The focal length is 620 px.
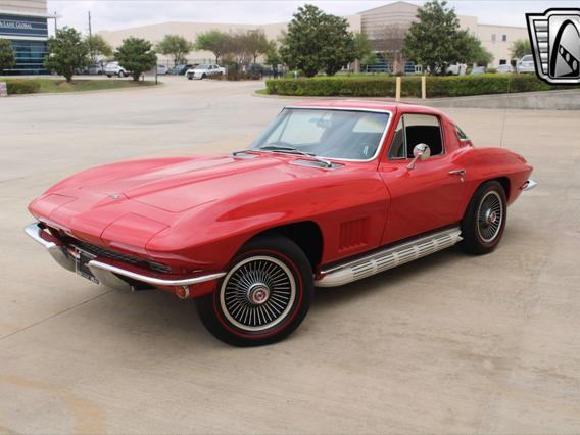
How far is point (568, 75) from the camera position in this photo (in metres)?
25.8

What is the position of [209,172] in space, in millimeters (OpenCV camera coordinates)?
(-569, -322, 4434)

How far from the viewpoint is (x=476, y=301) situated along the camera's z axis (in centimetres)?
458

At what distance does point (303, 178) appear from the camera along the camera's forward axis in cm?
415

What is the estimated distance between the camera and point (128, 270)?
11.8 ft

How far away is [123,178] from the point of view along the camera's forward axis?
452cm

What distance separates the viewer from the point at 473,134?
15.6 metres

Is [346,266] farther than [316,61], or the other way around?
[316,61]

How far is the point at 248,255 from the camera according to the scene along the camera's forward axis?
3683 millimetres

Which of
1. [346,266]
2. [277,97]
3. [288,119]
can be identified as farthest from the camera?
[277,97]

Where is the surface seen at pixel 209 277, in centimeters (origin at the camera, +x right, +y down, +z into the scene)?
(-45, 33, 347)

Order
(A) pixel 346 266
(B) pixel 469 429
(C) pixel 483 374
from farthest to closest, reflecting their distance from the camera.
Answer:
(A) pixel 346 266
(C) pixel 483 374
(B) pixel 469 429

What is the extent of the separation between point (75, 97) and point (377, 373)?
35.9 m

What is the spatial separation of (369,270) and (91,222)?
191 centimetres

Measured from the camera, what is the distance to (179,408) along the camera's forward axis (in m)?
3.15

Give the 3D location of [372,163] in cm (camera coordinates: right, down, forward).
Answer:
(61, -40, 465)

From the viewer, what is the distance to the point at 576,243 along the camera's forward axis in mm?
6044

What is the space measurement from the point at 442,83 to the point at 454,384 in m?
25.5

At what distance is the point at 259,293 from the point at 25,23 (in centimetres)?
7330

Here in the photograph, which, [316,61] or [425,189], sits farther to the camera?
[316,61]

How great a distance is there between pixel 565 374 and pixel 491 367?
40 cm

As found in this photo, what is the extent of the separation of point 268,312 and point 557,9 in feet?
44.5

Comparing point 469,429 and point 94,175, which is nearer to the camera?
point 469,429
